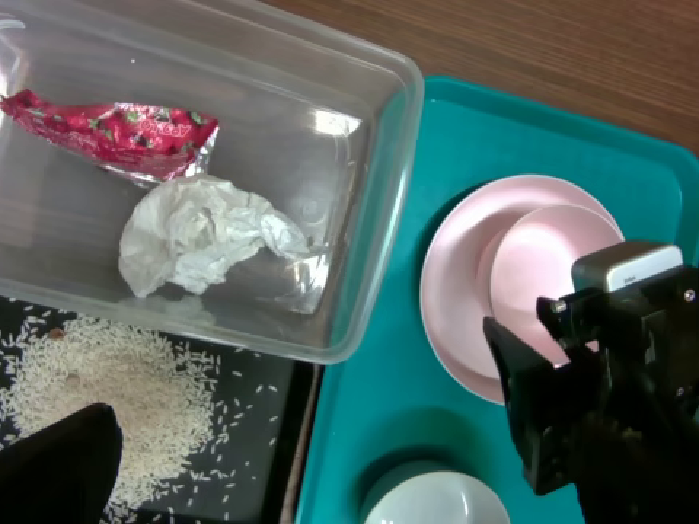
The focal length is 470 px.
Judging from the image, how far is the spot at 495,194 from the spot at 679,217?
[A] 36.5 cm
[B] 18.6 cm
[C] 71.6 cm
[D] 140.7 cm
B

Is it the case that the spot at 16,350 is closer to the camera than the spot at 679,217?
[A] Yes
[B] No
A

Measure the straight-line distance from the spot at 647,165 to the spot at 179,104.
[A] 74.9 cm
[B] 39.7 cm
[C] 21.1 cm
B

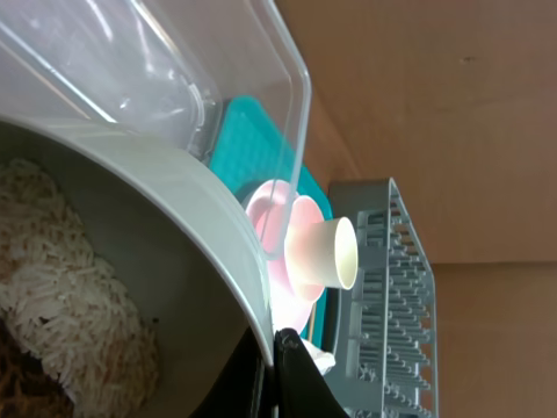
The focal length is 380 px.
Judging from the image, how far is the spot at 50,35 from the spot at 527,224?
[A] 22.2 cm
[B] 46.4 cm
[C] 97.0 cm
C

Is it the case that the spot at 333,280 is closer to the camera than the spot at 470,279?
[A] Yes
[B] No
A

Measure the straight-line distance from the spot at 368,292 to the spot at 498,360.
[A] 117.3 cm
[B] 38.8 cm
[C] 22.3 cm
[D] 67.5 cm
D

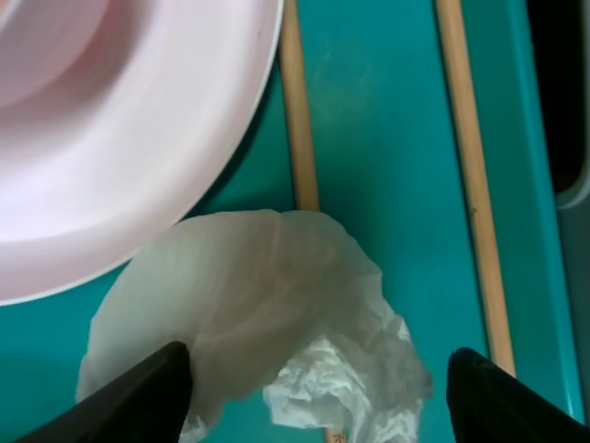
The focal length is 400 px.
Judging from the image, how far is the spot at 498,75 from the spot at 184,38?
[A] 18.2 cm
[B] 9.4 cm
B

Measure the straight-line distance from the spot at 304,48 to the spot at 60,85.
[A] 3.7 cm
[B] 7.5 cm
B

